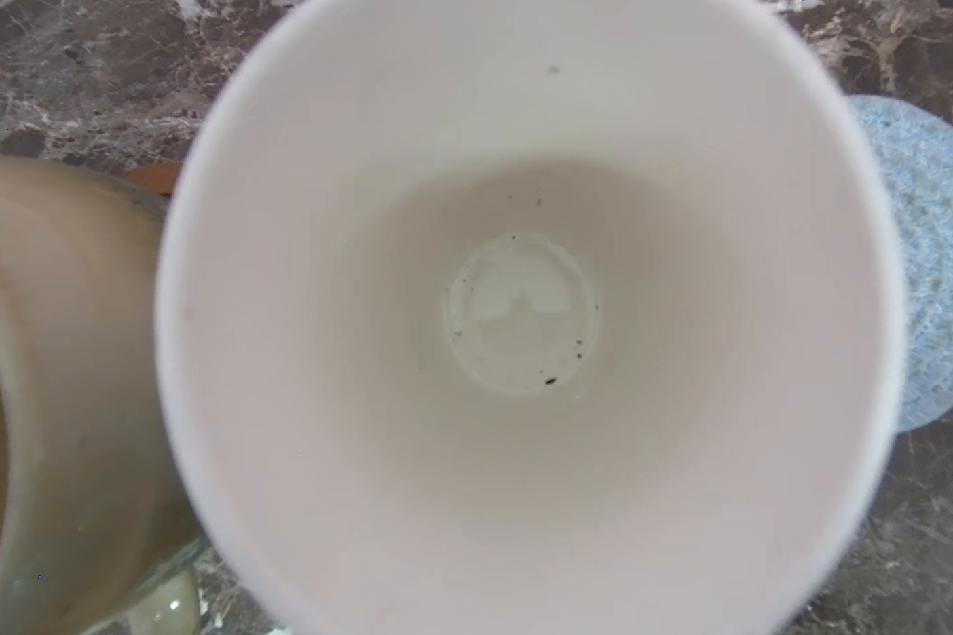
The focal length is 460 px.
(1) image from the wrist: is it up or down to get on the cream-yellow mug seen at (x=53, y=379)
Solution: Up.
(2) Work out how far left or right the cream-yellow mug seen at (x=53, y=379) is from the claw.
Solution: 0.070 m to the left.
(3) How far away does the cream-yellow mug seen at (x=53, y=379) sit from the point where this was shot?
Solution: Around 0.071 m.
